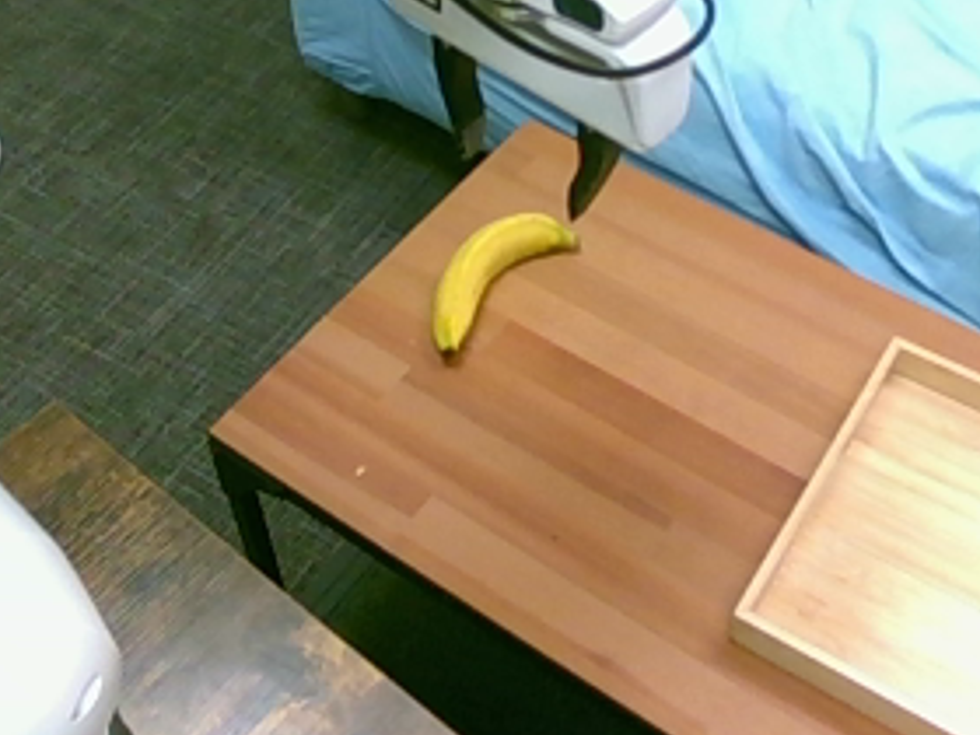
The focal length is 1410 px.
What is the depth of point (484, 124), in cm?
90.0
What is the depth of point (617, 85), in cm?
75.5
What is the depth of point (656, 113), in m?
0.747
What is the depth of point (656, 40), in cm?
72.8
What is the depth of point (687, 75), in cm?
75.6
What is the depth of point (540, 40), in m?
0.776
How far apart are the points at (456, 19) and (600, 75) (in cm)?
10.5
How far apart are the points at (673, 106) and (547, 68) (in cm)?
7.6
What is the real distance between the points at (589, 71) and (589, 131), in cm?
5.3
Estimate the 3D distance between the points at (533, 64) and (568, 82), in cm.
2.5
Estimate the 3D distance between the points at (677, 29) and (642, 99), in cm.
4.1
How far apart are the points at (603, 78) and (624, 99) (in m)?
0.016
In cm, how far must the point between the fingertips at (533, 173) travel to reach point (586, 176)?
6.5
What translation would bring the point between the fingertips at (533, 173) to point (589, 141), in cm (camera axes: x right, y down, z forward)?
3.0, -1.5, -8.1
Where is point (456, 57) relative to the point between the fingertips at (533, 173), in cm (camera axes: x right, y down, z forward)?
-4.8, -6.8, -4.2
